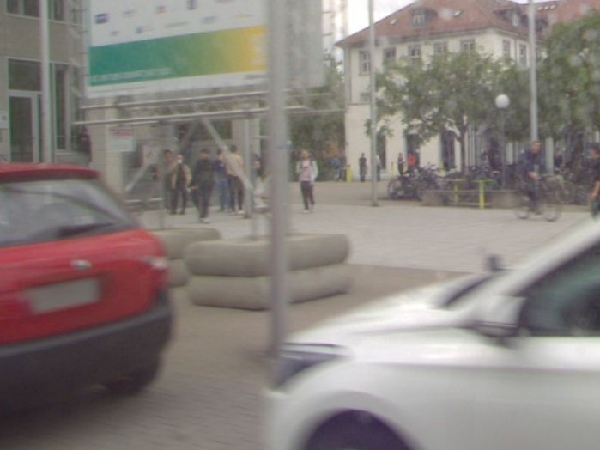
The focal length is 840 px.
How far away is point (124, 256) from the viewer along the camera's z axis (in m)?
5.16

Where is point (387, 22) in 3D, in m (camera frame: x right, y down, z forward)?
(7.61, -16.81, 71.95)

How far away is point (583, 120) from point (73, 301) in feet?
93.2

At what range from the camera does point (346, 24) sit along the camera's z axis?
8.83 meters

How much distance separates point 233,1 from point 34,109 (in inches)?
877

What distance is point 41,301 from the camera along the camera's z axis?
4783 millimetres

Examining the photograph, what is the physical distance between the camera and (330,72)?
8849 millimetres

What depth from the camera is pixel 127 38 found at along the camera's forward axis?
9996mm

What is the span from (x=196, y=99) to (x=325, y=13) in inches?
65.5

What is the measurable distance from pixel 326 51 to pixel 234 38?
95 centimetres

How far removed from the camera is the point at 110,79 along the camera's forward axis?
33.5 feet

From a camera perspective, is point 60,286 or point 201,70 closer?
point 60,286

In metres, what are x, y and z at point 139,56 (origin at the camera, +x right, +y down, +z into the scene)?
(-1.75, -1.84, 9.88)

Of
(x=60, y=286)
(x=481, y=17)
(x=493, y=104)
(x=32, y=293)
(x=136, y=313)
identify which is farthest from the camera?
(x=481, y=17)

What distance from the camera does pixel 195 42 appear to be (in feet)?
30.6

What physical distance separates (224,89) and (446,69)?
62.0 ft

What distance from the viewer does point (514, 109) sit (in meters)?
27.0

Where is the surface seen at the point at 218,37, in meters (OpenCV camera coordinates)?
(-0.83, -1.90, 9.07)

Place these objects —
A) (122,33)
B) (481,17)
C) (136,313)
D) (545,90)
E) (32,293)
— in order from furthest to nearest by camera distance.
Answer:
(481,17) > (545,90) > (122,33) > (136,313) > (32,293)

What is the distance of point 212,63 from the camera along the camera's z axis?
30.2ft

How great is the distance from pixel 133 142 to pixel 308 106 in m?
2.62

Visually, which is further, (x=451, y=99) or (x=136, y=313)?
(x=451, y=99)

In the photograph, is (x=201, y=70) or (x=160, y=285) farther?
(x=201, y=70)
